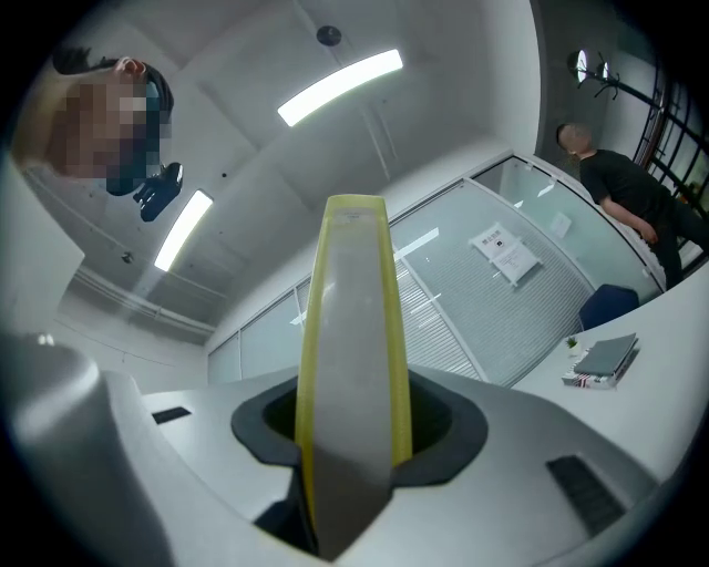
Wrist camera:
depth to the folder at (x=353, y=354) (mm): 73
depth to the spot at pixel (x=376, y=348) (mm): 74
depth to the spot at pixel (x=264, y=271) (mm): 2177
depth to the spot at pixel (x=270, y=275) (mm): 2051
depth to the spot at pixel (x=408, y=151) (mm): 2060
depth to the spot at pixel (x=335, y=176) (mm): 2131
